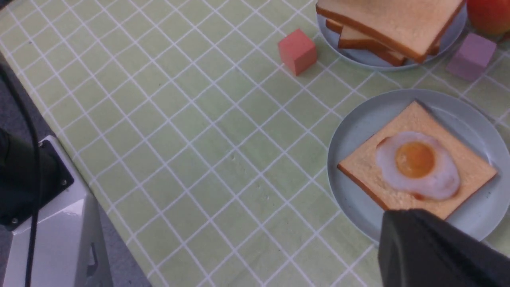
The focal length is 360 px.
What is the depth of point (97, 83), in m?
0.524
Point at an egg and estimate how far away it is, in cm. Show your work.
Position in the image: (416, 161)
Edges: (408, 192), (429, 136)
Size in the image = √((429 - 408)² + (192 - 136)²) = 60 px
Real size ≈ 6.7 cm
Distance = focal length · real size / size in the image = 360 · 6.7 / 60 = 40.2 cm
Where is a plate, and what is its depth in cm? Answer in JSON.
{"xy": [350, 132], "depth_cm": 42.9}
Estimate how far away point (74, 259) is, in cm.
43.2
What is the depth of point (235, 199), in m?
0.425
